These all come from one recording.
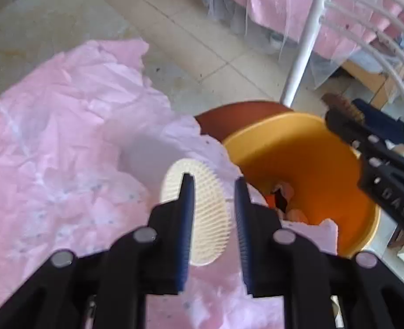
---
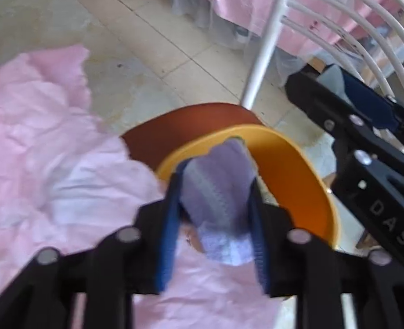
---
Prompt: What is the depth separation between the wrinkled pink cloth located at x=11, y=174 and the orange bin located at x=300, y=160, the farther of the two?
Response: It's 15.6 cm farther away.

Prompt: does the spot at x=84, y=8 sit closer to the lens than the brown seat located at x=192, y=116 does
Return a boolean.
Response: false

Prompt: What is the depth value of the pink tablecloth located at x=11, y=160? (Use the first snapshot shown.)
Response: 21.9 cm or so.

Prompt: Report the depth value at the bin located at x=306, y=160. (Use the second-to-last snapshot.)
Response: Roughly 45.3 cm from the viewpoint.

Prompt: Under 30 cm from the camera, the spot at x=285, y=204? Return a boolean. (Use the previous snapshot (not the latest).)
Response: false

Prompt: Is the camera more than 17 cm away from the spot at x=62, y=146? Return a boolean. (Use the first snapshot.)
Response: true

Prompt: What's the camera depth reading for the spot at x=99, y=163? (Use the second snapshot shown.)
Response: 20.8 cm, roughly.

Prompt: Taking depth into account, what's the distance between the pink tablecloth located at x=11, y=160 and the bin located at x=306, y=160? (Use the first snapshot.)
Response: Looks like 43.7 cm.

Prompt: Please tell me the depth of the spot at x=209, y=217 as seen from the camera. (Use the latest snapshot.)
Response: Close to 10.4 cm.

